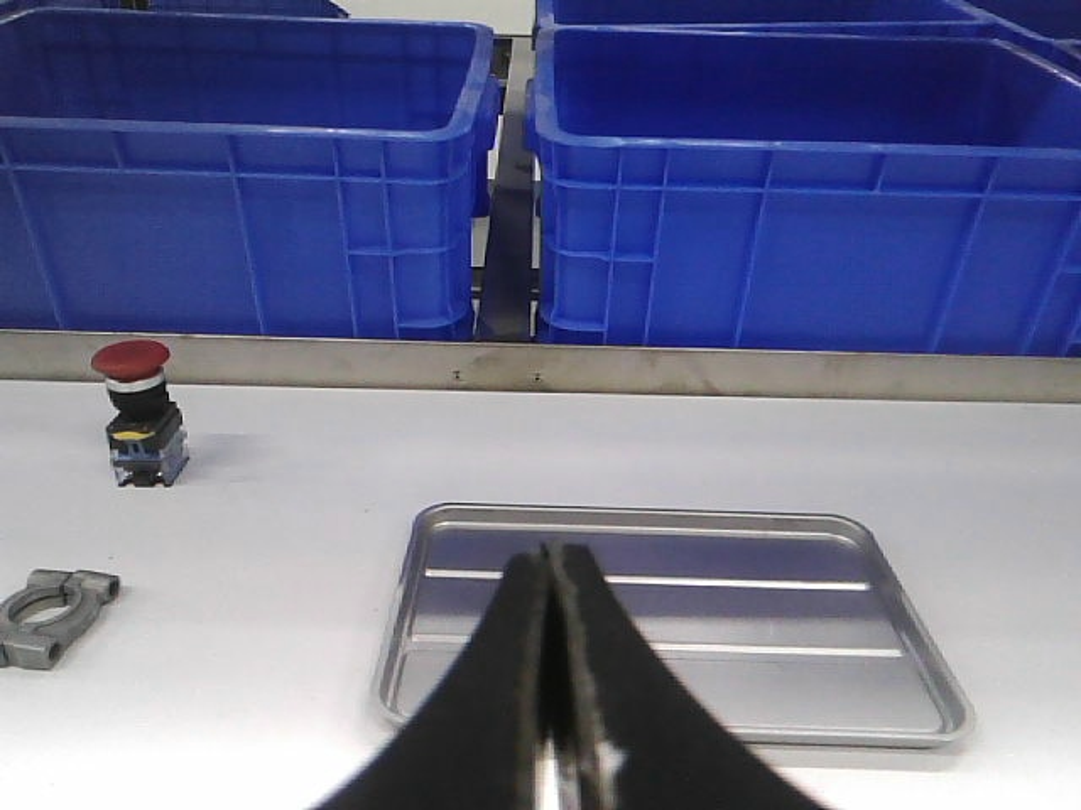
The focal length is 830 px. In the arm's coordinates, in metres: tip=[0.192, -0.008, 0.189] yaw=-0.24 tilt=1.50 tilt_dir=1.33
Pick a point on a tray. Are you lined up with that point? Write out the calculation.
Tray: at (782, 616)
Going straight down, the gripper lands: below the picture
Gap right in the picture ≈ 0.107 m
Gap up in the picture ≈ 0.215 m
Picture right, in the arm's axes = (cos(yaw), sin(yaw)) = (cos(-0.24), sin(-0.24)) = (0.971, -0.238)
Picture up, in the arm's axes = (-sin(yaw), cos(yaw)) = (0.238, 0.971)
Move = gap right × picture right + gap up × picture up = 0.107 × (0.971, -0.238) + 0.215 × (0.238, 0.971) = (0.155, 0.183) m
New position = tip + move = (0.192, -0.008) + (0.155, 0.183) = (0.347, 0.175) m
Distance to move = √(0.155² + 0.183²) = 0.240 m
Lined up (within 0.02 m)? 0.240 ≥ 0.02, so no
